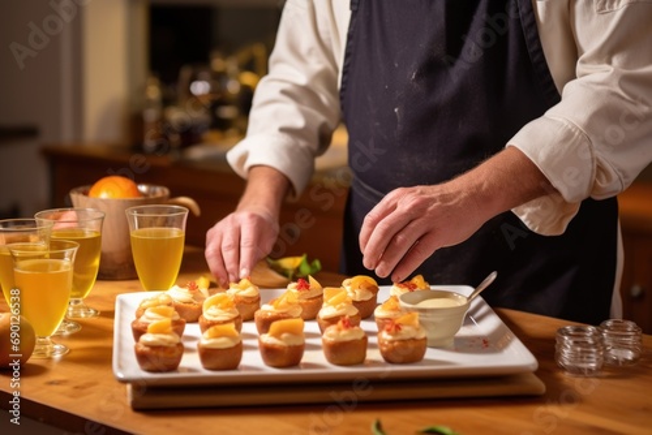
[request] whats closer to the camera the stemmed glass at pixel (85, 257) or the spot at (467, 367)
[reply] The spot at (467, 367).
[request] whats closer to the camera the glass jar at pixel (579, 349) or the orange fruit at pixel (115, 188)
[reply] The glass jar.
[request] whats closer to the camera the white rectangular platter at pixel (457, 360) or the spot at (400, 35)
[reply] The white rectangular platter at pixel (457, 360).
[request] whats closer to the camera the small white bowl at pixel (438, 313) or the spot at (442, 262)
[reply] The small white bowl at pixel (438, 313).
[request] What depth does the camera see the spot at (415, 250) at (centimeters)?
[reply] About 183.2 cm.
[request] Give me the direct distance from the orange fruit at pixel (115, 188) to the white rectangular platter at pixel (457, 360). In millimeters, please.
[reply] About 637 mm.
